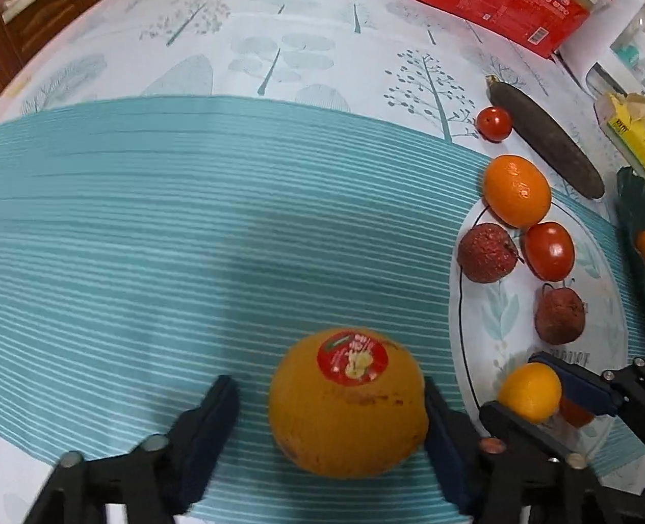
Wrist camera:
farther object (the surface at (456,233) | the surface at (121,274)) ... the surface at (456,233)
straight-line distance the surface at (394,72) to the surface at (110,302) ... 243 mm
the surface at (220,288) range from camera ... 128 mm
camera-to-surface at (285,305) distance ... 130 mm
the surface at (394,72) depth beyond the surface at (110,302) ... 92 mm
